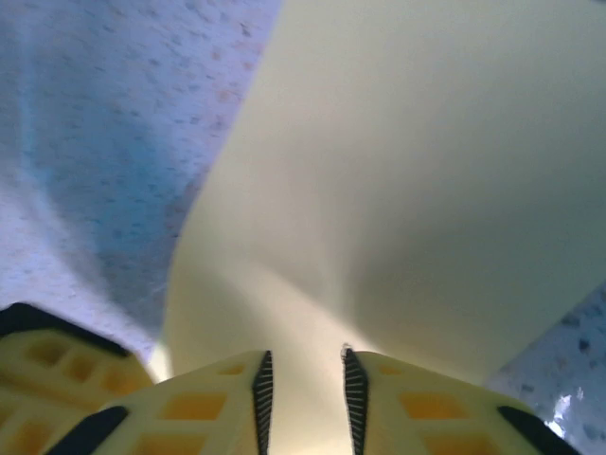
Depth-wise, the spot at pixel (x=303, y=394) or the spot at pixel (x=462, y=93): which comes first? spot at pixel (x=462, y=93)
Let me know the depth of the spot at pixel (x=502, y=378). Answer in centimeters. 8.8
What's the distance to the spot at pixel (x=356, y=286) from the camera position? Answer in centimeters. 10.2
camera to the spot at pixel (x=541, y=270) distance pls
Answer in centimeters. 7.8
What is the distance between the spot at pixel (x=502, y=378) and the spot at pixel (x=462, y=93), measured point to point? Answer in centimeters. 6.6
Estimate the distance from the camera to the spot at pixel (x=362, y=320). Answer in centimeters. 10.4
